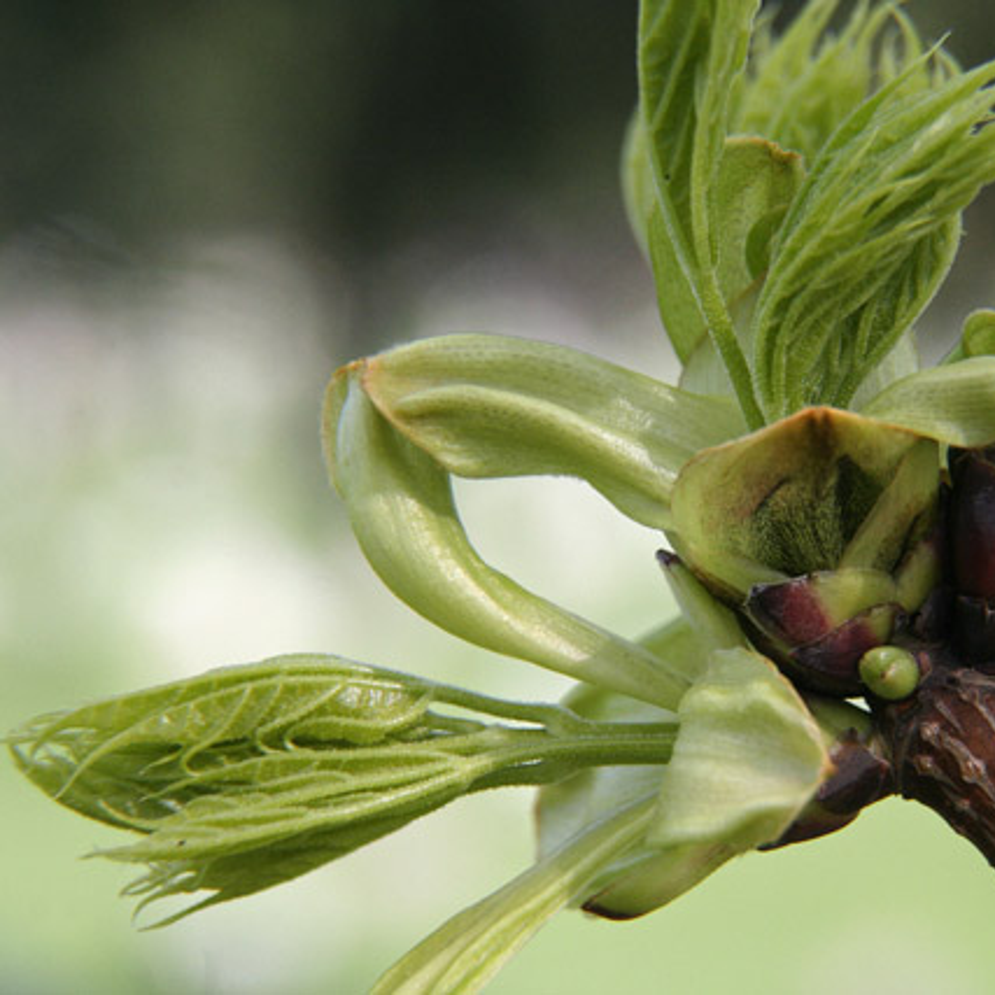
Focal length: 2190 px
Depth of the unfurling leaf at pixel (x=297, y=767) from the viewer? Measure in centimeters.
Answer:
Roughly 12 centimeters.
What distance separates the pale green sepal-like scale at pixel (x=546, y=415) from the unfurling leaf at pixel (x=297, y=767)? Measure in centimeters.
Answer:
About 2 centimeters apart.
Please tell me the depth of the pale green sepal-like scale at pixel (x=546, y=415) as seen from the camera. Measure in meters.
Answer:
0.11 meters, roughly.
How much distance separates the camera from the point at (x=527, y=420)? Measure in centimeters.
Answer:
The camera is 11 centimeters from the point at (x=527, y=420).
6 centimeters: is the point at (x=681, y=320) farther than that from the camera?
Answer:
Yes
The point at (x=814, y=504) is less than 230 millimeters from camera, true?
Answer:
Yes
